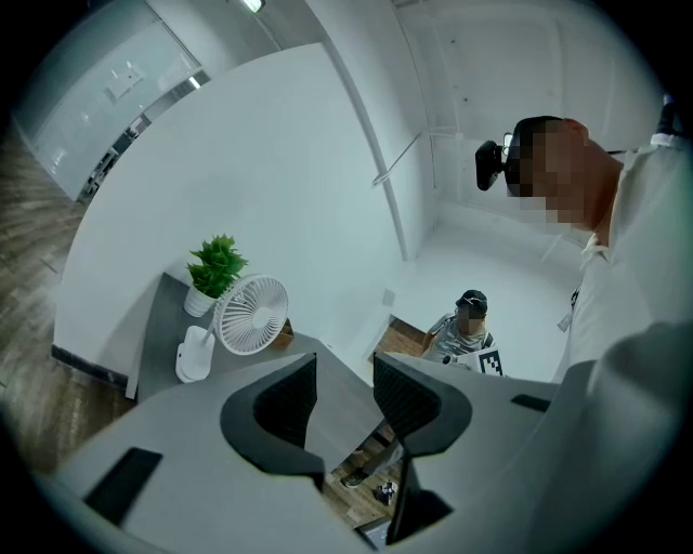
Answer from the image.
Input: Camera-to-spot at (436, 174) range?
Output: about 1.74 m
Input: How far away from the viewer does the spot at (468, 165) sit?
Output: about 1.46 m
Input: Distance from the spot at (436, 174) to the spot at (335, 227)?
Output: about 1.72 m
